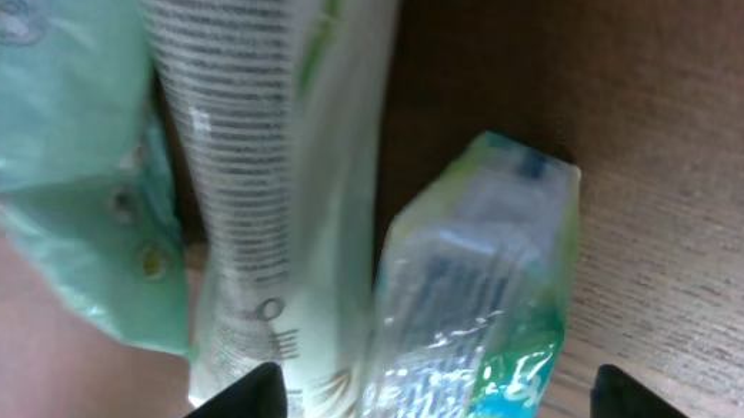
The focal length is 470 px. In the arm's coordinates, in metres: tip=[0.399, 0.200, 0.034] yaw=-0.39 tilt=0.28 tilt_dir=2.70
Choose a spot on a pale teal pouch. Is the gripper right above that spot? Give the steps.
Pale teal pouch: pixel (54, 136)
Spot straight below the gripper: (434, 389)
Offset right in the image: about -0.087 m
Offset up in the image: about 0.045 m
Image right, in the arm's axes = (cos(yaw), sin(yaw)) = (cos(-0.39), sin(-0.39)) = (0.925, -0.380)
Image up, in the arm's axes = (-sin(yaw), cos(yaw)) = (0.380, 0.925)
Move = offset right * image right + offset up * image up = -0.087 * (0.925, -0.380) + 0.045 * (0.380, 0.925) = (-0.063, 0.075) m
Goal = tip + move = (0.399, 0.200) + (-0.063, 0.075) = (0.336, 0.275) m
Length of the move = sqrt((-0.063)^2 + 0.075^2) = 0.098 m
Lined up (within 0.02 m)? 0.098 >= 0.02, so no
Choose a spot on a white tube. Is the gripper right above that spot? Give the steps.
White tube: pixel (270, 151)
Spot straight below the gripper: (434, 389)
Offset right in the image: about -0.026 m
Offset up in the image: about 0.050 m
Image right, in the arm's axes = (cos(yaw), sin(yaw)) = (cos(-0.39), sin(-0.39)) = (0.925, -0.380)
Image up, in the arm's axes = (-sin(yaw), cos(yaw)) = (0.380, 0.925)
Move = offset right * image right + offset up * image up = -0.026 * (0.925, -0.380) + 0.050 * (0.380, 0.925) = (-0.005, 0.056) m
Goal = tip + move = (0.399, 0.200) + (-0.005, 0.056) = (0.394, 0.256) m
Length of the move = sqrt((-0.005)^2 + 0.056^2) = 0.056 m
Lined up (within 0.02 m)? 0.056 >= 0.02, so no
